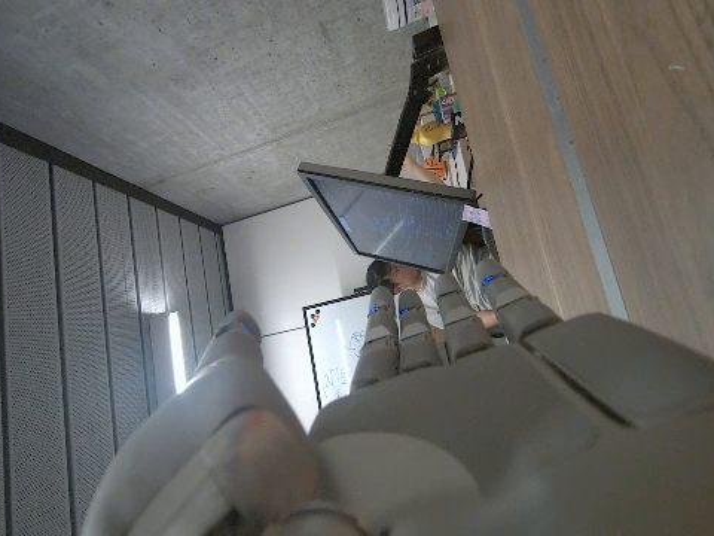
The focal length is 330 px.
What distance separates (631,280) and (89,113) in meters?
1.780

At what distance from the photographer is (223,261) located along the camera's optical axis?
100.84 inches

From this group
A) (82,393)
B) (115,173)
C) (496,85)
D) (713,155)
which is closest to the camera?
(713,155)

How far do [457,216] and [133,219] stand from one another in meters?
1.812

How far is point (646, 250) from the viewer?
0.670 ft

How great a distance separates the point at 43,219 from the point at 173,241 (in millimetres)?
745

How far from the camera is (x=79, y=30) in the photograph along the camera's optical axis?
3.340 ft

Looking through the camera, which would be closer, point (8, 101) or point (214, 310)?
point (8, 101)

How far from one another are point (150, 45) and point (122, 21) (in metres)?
0.100

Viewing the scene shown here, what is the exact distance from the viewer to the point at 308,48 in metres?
1.296

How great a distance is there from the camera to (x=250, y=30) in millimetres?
1165

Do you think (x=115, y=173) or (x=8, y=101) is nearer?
(x=8, y=101)

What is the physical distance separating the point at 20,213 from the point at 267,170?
45.92 inches

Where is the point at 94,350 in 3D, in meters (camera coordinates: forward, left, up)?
(1.384, 1.168, -0.337)

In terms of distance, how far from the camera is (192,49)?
1.178m

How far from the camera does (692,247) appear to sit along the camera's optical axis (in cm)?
17.2

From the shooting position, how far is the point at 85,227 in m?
1.490

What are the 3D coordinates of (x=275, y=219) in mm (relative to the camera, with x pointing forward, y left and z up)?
(2585, 647, 346)

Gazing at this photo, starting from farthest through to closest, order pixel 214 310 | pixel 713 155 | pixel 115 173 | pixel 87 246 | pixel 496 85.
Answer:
pixel 214 310 → pixel 115 173 → pixel 87 246 → pixel 496 85 → pixel 713 155

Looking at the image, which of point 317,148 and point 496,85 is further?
point 317,148

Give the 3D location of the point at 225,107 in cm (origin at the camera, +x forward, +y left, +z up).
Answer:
(147.3, 59.3, 65.4)

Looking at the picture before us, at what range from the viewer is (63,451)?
1.170 metres

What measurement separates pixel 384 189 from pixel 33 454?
1.475 metres
